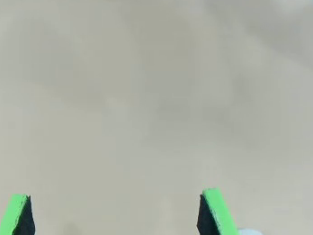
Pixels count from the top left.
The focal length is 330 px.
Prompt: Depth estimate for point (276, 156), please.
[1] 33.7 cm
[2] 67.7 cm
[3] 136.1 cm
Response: 1

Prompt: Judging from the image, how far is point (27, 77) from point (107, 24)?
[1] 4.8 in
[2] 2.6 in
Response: 1

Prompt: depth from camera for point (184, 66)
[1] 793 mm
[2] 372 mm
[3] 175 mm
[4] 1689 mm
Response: 2

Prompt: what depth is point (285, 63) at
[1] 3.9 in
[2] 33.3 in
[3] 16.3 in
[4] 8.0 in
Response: 3

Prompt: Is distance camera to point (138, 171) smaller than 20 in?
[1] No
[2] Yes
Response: 2

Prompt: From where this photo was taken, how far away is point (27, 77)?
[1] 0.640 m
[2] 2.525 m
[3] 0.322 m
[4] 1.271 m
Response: 3

